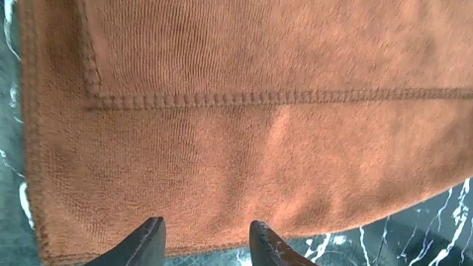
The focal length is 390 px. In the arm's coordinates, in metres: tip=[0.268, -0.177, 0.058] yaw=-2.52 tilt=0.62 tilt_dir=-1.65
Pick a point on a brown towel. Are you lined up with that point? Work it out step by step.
Brown towel: at (304, 86)
Where the gripper would land, going straight down: (167, 185)
Gap right in the picture: about 0.070 m
Gap up in the picture: about 0.045 m
Picture right, in the arm's axes = (cos(yaw), sin(yaw)) = (cos(-2.52), sin(-2.52)) = (-0.813, -0.582)
Picture up, in the arm's axes = (-sin(yaw), cos(yaw)) = (0.582, -0.813)
Move = gap right * picture right + gap up * picture up = 0.070 * (-0.813, -0.582) + 0.045 * (0.582, -0.813) = (-0.031, -0.077) m
New position = tip + move = (0.268, -0.177) + (-0.031, -0.077) = (0.237, -0.254) m
Distance to move = sqrt((-0.031)^2 + (-0.077)^2) = 0.083 m
Lined up (within 0.02 m)? 0.083 >= 0.02, so no
